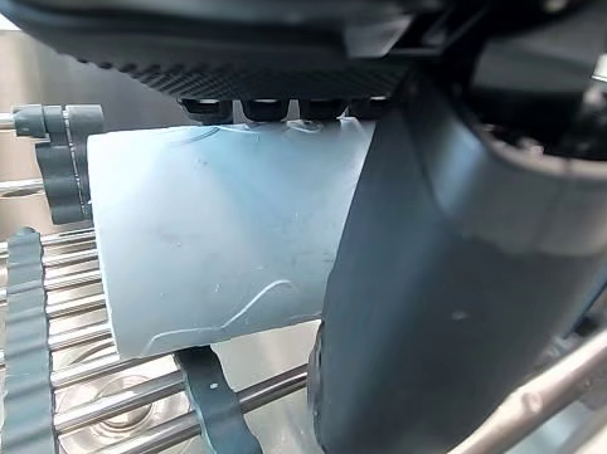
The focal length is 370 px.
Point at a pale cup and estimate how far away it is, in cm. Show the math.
Location: (209, 230)
Opposite edges: (229, 125), (248, 333)
Size in the image = √((248 − 229)² + (333 − 125)²) = 209 px
Actual size ≈ 5.2 cm
Depth = focal length × actual size ÷ size in the image = 370 × 5.2 ÷ 209 = 9.2 cm
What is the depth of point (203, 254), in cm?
8.5
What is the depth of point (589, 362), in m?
0.101
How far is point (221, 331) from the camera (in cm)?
9.2
